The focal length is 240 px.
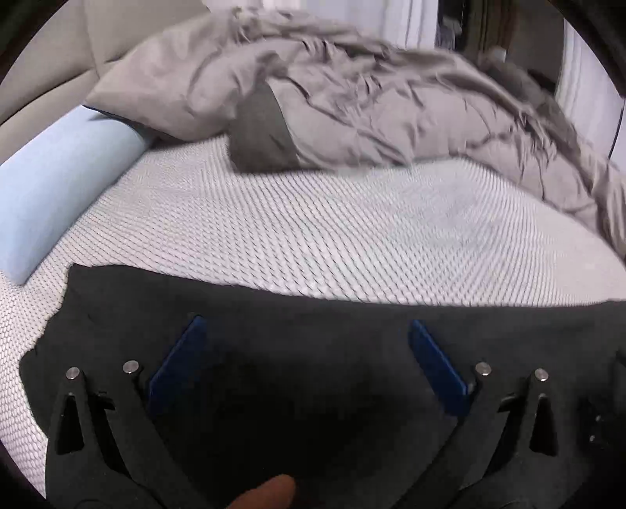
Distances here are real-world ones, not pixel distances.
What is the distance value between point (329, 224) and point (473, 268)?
6.79 inches

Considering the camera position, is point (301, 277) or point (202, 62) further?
point (202, 62)

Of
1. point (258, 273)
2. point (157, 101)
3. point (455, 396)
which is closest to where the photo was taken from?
point (455, 396)

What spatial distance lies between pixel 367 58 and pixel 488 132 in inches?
13.36

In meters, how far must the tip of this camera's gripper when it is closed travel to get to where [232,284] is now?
0.094

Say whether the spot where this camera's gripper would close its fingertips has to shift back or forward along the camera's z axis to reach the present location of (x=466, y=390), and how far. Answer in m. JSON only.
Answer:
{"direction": "back", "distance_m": 0.074}

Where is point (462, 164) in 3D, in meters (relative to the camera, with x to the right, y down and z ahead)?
(0.321, -0.173, 0.397)

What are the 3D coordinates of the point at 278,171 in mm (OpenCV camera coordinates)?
(-38, -111, 333)

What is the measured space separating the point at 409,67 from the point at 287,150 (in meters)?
0.415

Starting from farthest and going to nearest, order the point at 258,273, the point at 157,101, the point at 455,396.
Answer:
the point at 157,101
the point at 258,273
the point at 455,396

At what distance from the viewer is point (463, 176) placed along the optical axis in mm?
364

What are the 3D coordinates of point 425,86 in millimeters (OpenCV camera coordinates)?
(246, -334, 371)

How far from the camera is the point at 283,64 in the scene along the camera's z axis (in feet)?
1.270

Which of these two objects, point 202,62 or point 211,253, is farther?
point 202,62

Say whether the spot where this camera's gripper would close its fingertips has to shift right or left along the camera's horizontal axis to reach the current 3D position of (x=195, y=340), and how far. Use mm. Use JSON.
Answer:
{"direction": "left", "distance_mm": 53}

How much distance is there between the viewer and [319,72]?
1.315 ft

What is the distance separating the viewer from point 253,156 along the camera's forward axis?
31.3cm

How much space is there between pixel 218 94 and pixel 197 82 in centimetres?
5.8

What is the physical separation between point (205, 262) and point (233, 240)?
0.038 metres

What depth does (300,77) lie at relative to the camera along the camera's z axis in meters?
0.370

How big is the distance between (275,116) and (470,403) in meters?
0.340

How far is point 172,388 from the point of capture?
0.071 meters

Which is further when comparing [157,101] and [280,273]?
[157,101]

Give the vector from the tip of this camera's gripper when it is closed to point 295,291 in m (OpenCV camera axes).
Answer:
(-0.009, 0.001, 0.073)

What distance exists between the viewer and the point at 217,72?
0.337 metres

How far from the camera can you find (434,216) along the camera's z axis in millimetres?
280

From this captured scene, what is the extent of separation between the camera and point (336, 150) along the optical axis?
33.4cm
